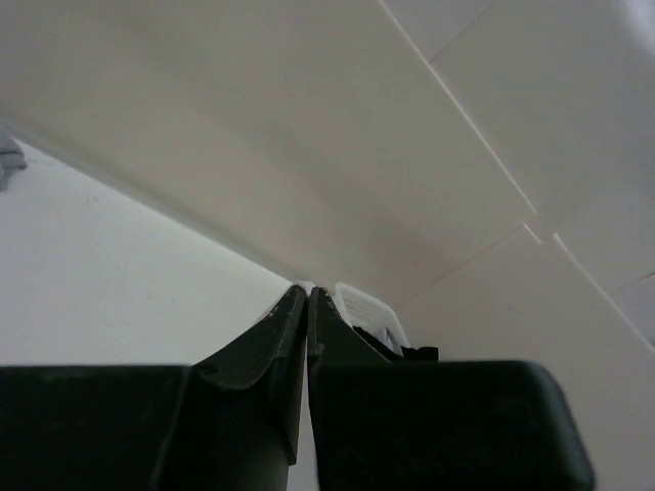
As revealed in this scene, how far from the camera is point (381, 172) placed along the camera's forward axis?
0.851m

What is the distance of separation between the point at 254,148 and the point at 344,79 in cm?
20.7

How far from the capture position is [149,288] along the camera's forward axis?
0.650 metres

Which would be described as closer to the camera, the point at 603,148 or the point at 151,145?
the point at 151,145

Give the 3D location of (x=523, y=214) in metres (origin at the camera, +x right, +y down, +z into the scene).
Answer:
(0.529, -0.096, 1.030)

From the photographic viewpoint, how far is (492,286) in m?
1.029

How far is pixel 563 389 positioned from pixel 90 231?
0.950 metres

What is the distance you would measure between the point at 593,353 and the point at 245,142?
820 millimetres

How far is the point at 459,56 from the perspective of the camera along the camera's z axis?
71.6cm

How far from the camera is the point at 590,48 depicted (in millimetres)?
754

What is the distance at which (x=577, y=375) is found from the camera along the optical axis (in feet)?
2.683

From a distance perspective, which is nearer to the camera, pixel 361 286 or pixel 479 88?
pixel 479 88

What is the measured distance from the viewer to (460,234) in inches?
40.82

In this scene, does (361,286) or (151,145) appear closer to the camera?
(151,145)

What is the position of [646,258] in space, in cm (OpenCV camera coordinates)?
(106.1, 2.3, 128.3)

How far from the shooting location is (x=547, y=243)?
985 mm

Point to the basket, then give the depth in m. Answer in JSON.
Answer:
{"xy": [362, 304], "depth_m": 1.021}

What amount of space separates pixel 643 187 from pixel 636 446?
0.682 metres
